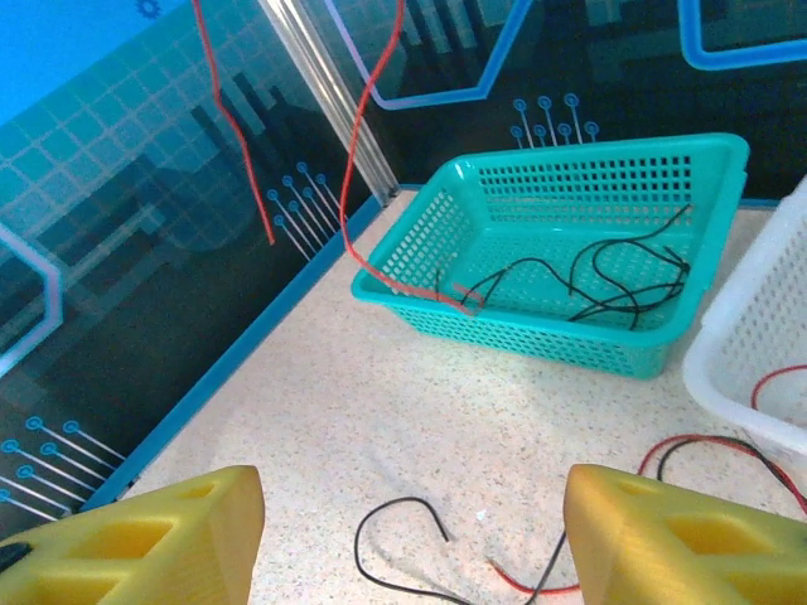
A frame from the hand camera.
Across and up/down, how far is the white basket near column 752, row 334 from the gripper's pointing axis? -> right: 9.8 in and down: 4.0 in
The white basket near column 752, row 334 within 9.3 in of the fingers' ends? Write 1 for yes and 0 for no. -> 0
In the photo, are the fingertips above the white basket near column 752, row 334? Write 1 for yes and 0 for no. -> 0
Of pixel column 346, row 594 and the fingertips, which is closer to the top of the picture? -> the fingertips
